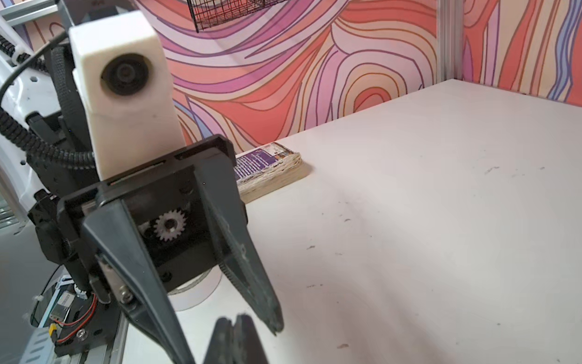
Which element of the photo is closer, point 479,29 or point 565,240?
point 565,240

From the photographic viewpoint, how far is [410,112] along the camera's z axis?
673mm

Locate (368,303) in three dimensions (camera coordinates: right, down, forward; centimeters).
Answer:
(7.0, 10.9, 33.5)

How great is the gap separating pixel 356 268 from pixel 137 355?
0.250 m

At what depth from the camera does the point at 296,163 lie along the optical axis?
537 millimetres

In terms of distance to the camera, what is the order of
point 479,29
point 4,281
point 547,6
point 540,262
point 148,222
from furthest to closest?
point 479,29
point 547,6
point 4,281
point 540,262
point 148,222

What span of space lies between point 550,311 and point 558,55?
0.476 meters

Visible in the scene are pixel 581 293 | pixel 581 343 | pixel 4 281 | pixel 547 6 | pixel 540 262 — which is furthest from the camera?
pixel 547 6

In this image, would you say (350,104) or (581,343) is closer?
(581,343)

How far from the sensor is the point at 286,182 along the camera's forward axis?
531mm

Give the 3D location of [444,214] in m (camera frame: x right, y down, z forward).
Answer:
(0.177, 0.034, 0.421)

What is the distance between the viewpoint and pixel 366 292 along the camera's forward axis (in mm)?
346

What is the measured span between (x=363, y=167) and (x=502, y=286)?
24.2 cm

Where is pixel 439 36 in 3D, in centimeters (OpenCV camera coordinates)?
(32.7, -31.1, 75.9)

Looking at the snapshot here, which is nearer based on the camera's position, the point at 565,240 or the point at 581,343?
the point at 581,343

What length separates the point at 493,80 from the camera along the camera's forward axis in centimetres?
72.4

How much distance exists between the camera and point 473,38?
28.58 inches

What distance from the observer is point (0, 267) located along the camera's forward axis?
470mm

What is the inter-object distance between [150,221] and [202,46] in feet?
1.711

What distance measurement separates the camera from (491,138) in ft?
1.782

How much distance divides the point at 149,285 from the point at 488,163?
49.4 cm

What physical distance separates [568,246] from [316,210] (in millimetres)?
251

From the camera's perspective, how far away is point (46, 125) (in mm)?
228
